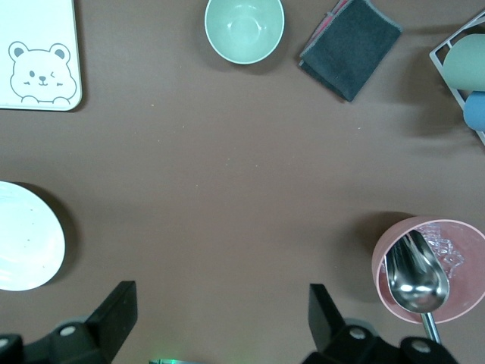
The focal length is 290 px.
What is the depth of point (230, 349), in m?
0.65
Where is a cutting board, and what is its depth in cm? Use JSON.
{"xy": [39, 54], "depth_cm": 50.0}
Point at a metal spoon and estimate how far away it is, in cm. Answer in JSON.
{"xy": [418, 282], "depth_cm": 52.2}
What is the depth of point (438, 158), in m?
0.54
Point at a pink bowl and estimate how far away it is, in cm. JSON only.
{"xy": [467, 280], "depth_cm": 54.0}
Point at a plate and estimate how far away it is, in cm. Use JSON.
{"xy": [32, 244], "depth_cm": 58.3}
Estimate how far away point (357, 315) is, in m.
0.63
